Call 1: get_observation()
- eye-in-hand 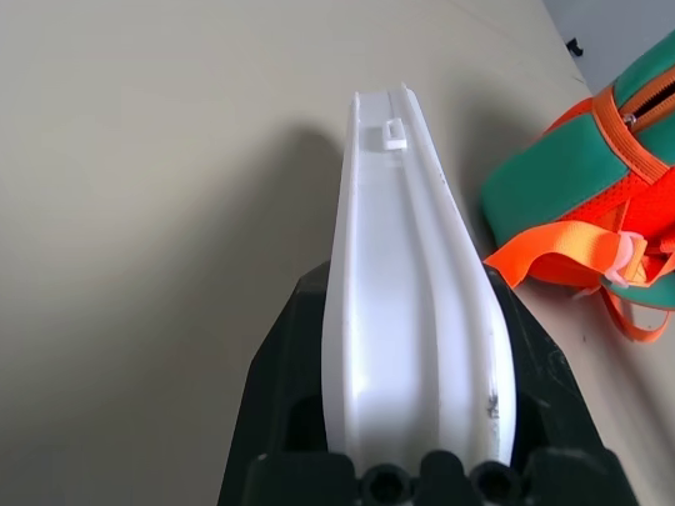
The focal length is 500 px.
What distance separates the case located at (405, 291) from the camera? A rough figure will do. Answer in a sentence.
I'd estimate 3 inches.
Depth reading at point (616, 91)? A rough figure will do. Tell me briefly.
Close to 11 inches.
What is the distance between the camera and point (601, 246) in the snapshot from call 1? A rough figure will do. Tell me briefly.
About 11 inches from the camera.
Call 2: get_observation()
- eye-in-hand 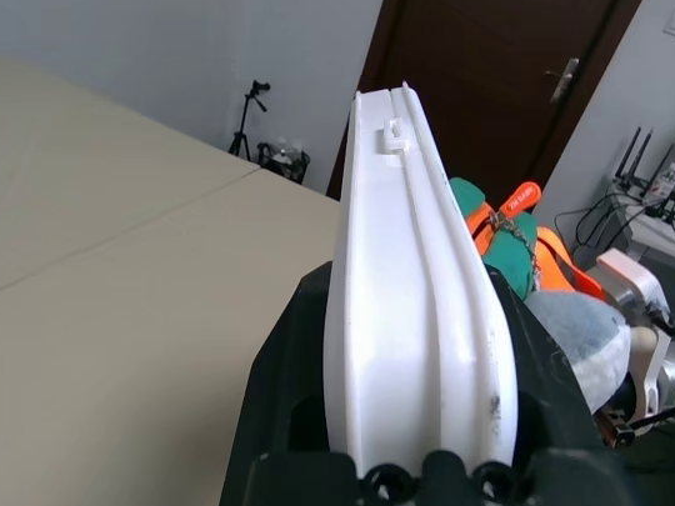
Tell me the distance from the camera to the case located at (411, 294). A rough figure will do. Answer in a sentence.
I'd say 3 inches.
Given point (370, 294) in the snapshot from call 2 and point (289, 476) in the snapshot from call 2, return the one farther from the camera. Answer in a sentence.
Point (370, 294) in the snapshot from call 2 is further.
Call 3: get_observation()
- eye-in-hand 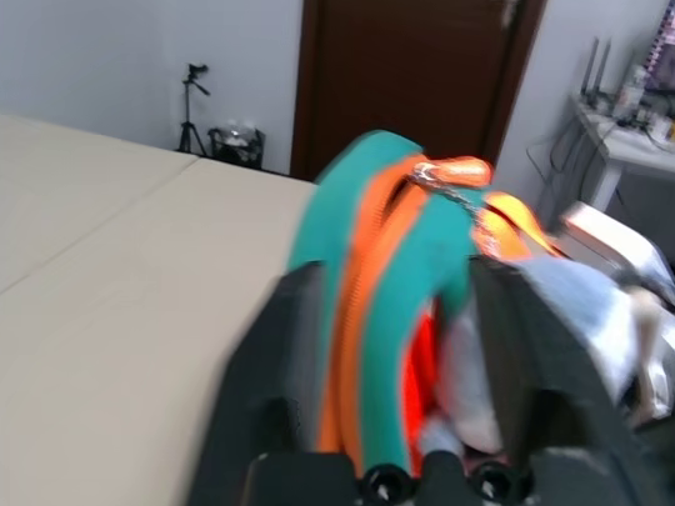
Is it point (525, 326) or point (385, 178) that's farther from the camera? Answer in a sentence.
Point (385, 178) is the farther one.
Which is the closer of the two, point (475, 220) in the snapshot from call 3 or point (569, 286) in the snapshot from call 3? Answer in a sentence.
Pretty sure it's point (569, 286) in the snapshot from call 3.
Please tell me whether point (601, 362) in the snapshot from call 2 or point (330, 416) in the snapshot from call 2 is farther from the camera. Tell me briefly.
Looks like point (601, 362) in the snapshot from call 2.
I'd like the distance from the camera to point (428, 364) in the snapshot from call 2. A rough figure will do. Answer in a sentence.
Point (428, 364) in the snapshot from call 2 sits about 3 inches away.
